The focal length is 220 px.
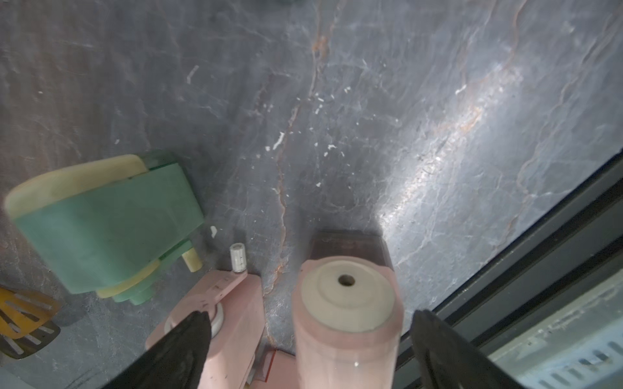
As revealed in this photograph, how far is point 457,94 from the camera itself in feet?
0.424

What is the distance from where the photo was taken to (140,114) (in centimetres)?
17.0

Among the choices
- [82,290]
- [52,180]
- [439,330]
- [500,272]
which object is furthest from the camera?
[500,272]

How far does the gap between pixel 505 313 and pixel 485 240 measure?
63 mm

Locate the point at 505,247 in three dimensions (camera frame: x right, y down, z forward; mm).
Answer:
(139, 33, 153)

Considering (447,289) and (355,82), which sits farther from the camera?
(447,289)

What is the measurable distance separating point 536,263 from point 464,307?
2.23 inches

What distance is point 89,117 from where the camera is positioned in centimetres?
17.9

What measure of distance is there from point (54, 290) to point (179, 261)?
0.650ft

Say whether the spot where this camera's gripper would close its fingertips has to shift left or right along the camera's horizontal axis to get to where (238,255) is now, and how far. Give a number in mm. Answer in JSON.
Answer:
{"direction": "left", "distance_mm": 56}

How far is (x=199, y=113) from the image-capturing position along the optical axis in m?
0.161

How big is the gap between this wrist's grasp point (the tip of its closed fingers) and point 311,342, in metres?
0.010

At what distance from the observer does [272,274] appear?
19.8 cm

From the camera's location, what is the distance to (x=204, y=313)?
0.313 feet

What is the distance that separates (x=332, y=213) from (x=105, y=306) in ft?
0.973

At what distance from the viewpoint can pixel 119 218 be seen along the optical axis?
4.84 inches

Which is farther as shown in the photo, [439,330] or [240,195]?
[240,195]

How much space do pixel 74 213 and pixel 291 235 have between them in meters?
0.128

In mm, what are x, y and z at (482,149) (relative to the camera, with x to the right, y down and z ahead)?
(109, -28, 136)

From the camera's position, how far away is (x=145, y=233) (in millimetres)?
135

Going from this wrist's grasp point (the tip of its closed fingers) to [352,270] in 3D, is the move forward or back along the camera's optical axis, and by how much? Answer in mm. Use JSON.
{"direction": "forward", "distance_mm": 23}

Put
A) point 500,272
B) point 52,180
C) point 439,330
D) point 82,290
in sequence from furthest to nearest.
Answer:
point 500,272 → point 82,290 → point 52,180 → point 439,330

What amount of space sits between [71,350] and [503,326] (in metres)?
0.518

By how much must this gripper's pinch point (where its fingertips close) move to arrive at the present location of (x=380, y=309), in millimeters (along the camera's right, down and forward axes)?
(32, -3, 2)

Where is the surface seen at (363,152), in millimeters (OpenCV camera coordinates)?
(37, -28, 150)

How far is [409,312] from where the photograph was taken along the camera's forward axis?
0.605 ft

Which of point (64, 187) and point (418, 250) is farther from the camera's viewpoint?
point (418, 250)
